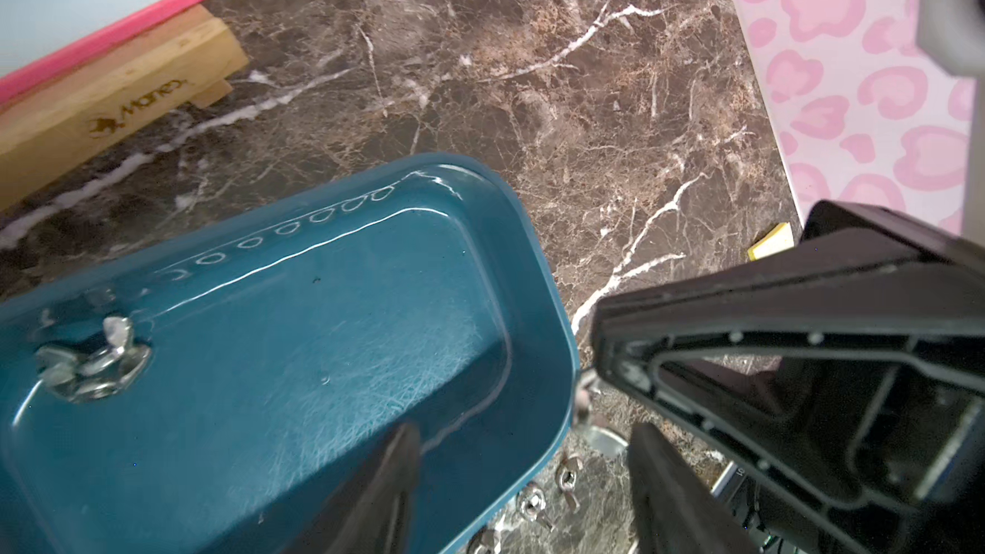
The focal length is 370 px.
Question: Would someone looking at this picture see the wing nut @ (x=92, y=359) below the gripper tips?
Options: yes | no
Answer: no

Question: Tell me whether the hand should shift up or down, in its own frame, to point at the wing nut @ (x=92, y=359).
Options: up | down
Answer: down

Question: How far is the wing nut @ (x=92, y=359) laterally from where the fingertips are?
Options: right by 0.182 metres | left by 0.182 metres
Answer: left by 0.182 metres

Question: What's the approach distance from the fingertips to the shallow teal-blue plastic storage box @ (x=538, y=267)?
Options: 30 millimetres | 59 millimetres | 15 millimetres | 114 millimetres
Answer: 114 millimetres

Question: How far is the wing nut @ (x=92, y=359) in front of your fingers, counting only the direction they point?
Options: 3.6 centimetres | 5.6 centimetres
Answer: 5.6 centimetres

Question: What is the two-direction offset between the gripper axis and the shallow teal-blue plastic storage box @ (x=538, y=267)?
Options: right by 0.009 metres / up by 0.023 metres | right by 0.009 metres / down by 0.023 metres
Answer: right by 0.009 metres / down by 0.023 metres

